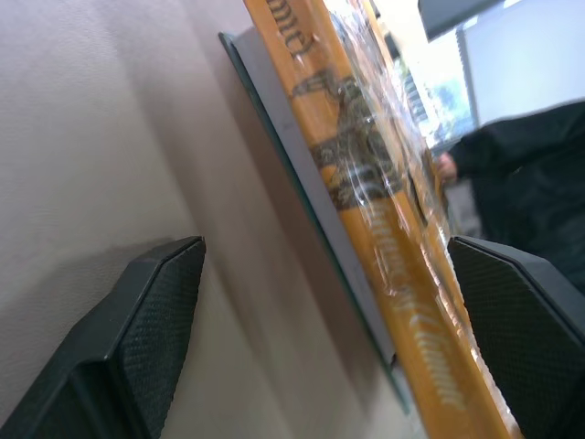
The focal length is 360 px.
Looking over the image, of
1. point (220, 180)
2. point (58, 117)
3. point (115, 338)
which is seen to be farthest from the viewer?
point (220, 180)

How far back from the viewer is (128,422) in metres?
0.061

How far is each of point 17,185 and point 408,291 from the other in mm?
97

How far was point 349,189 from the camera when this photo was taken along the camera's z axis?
0.103 meters

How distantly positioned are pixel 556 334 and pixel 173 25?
15.7 centimetres

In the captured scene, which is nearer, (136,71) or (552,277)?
(552,277)

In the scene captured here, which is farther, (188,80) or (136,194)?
(188,80)

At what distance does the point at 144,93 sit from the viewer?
11.3cm

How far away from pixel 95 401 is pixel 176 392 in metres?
0.032

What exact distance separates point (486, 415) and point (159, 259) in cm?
9.6

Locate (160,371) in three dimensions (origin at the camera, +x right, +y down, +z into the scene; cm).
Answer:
(-2.6, 2.9, 7.0)

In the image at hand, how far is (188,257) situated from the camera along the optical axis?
84mm

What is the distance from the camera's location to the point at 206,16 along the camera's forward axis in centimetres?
17.0

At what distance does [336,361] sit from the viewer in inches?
6.49

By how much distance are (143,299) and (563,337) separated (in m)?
0.074

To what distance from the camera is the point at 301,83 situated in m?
0.105

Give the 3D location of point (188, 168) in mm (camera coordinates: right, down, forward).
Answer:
(-34, -17, 118)

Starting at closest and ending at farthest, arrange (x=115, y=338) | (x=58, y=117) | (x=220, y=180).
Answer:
(x=115, y=338) < (x=58, y=117) < (x=220, y=180)

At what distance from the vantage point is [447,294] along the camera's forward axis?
0.103m

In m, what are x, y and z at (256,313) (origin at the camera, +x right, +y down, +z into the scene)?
(-0.012, 0.031, 0.121)

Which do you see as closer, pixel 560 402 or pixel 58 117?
pixel 560 402

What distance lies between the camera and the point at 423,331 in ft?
0.326

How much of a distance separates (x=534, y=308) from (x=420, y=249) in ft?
0.120
